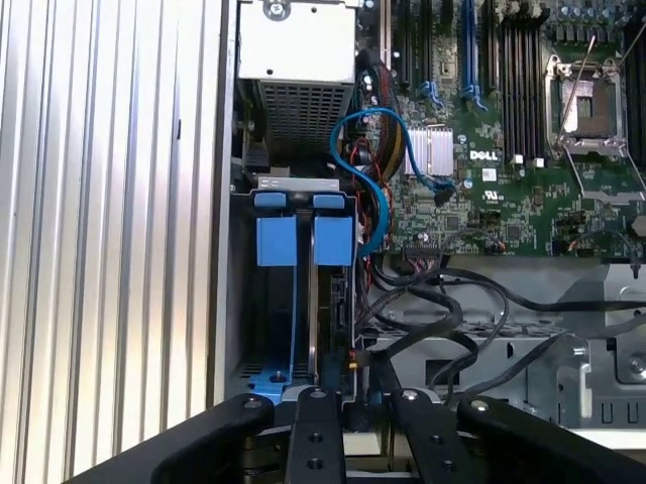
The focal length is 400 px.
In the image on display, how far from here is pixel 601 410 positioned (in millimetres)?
277

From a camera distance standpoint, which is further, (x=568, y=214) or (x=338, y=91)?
(x=568, y=214)

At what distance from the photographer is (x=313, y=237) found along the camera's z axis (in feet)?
0.710

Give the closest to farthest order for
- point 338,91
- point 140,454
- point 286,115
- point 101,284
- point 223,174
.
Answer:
point 140,454 < point 223,174 < point 338,91 < point 286,115 < point 101,284

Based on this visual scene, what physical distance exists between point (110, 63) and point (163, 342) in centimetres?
25.5

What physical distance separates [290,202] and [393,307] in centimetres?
18.1

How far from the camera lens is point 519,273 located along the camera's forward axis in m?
0.375

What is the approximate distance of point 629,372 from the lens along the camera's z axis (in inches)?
11.06

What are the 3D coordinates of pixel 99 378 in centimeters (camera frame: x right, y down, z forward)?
(-18.9, 11.1, 33.5)

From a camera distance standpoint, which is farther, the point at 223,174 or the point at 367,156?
the point at 367,156

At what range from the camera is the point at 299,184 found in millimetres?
216

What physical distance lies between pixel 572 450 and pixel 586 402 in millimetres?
168

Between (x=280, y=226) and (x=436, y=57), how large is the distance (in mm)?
260

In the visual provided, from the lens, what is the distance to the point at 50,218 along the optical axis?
13.38 inches

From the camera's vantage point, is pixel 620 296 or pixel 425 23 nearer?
pixel 620 296

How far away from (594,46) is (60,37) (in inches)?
19.58

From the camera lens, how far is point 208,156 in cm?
36.0

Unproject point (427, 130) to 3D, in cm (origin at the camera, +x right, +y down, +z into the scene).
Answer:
(9.3, -10.4, 35.3)

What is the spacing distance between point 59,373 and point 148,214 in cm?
15.2

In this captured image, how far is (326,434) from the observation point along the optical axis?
0.091m

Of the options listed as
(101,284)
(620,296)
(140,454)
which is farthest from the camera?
(101,284)

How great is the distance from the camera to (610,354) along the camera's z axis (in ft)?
0.927

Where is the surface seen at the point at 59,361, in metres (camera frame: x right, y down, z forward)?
(-0.221, 0.096, 0.332)
